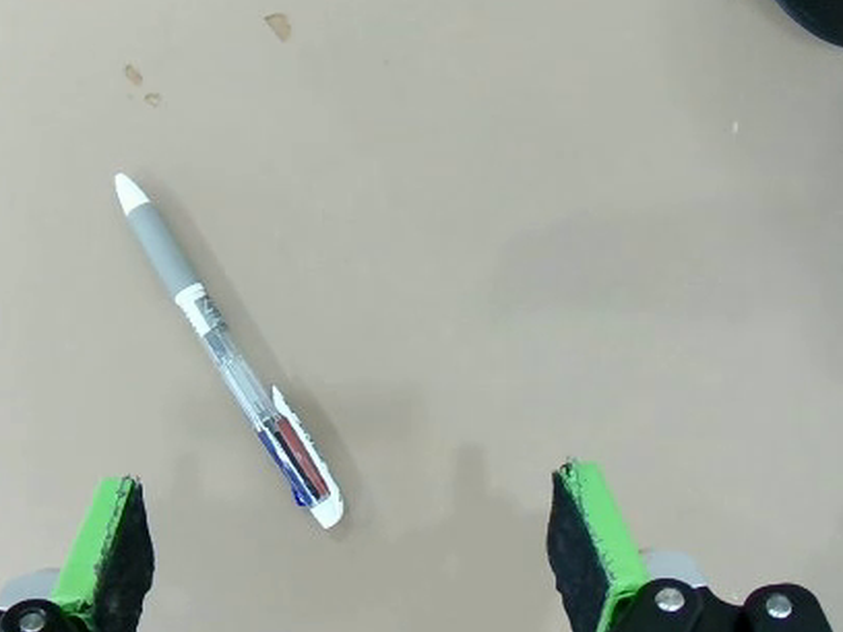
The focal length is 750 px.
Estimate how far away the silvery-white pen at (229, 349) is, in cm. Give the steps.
Actual size ~ 14.0 cm
Opposite edges: (123, 174), (336, 525)
Size in pixels = sqrt((336 - 123)**2 + (525 - 174)**2) = 411 px
Depth = focal length * actual size / size in pixels = 750 * 14.0 / 411 = 25.5 cm
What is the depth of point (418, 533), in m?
0.236
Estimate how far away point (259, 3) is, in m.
0.266
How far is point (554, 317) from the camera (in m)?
0.238
